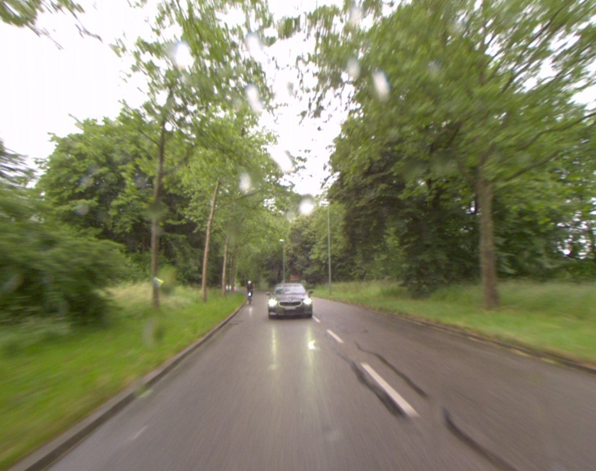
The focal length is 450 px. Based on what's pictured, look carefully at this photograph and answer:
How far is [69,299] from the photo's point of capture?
1123 centimetres

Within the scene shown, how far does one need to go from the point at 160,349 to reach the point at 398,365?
5.03m

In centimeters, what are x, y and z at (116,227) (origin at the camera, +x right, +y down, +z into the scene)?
(-1752, -63, 4346)

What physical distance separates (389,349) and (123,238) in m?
38.2

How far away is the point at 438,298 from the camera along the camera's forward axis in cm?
2329

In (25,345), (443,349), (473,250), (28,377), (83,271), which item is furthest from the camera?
(473,250)

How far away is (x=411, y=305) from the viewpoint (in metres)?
22.3

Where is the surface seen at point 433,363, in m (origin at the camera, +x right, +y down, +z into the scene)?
(2.67, 2.55, 8.65)

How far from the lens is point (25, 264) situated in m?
10.5

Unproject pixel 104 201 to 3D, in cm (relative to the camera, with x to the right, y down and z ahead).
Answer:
(-1659, -279, 3875)

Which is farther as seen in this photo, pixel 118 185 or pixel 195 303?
pixel 118 185

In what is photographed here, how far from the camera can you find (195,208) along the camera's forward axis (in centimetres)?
3975

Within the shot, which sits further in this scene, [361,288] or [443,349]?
[361,288]

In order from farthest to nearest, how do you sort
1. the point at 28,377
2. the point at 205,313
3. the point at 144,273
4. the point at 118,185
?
the point at 118,185 > the point at 144,273 > the point at 205,313 > the point at 28,377

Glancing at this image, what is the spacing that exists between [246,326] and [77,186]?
2751cm

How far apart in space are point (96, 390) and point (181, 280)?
1290 inches

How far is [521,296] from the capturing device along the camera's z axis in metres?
18.4

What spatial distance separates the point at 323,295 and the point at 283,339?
30.4 meters

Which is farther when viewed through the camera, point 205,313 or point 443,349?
point 205,313

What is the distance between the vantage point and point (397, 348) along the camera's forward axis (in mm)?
10548

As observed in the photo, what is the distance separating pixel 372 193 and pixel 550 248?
1357 centimetres

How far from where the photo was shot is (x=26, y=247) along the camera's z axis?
10.8 m

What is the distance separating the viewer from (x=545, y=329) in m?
11.3
